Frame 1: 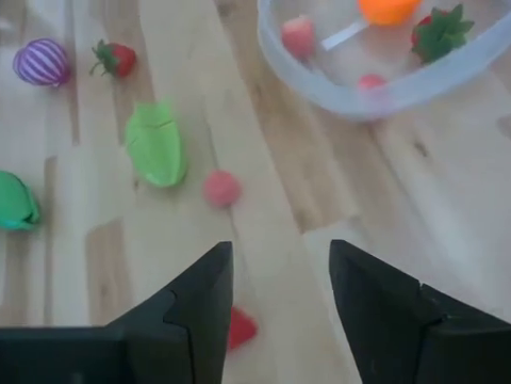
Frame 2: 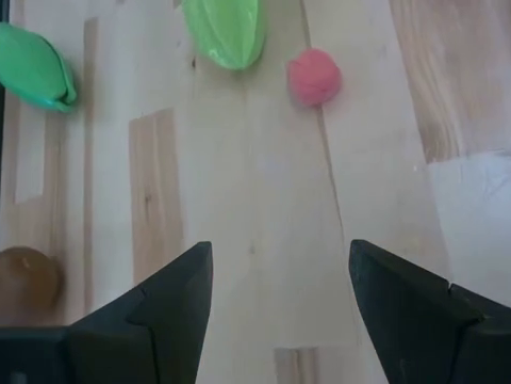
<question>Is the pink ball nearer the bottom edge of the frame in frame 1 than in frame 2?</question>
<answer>Yes.</answer>
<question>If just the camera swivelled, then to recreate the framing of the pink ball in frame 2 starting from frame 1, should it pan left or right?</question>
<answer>Left.</answer>
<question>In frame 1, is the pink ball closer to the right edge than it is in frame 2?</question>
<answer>No.</answer>
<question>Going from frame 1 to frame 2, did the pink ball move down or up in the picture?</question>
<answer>Up.</answer>
